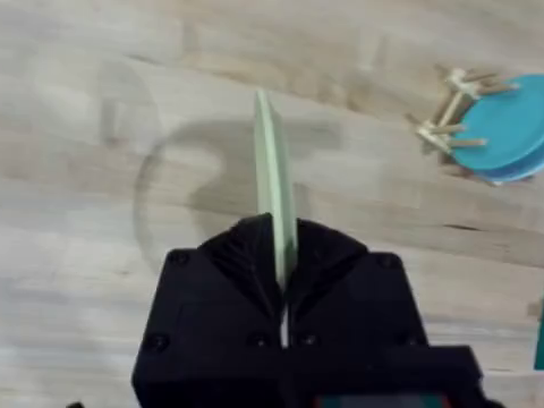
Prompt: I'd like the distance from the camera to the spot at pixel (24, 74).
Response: 38.3 centimetres.

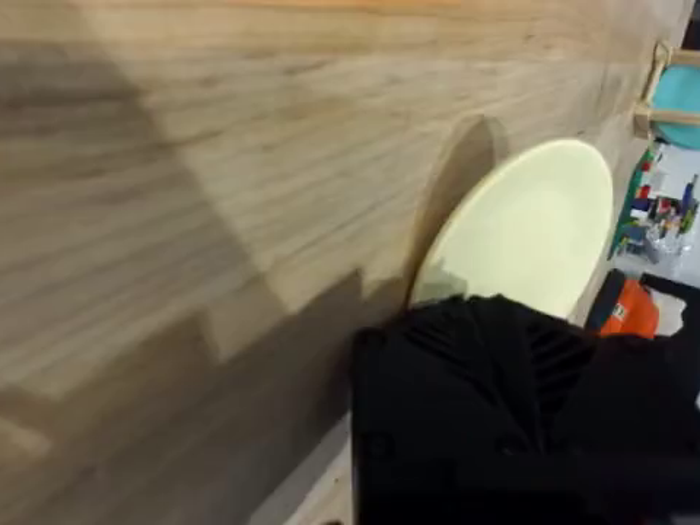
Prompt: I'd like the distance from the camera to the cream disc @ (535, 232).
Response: 20.9 centimetres.

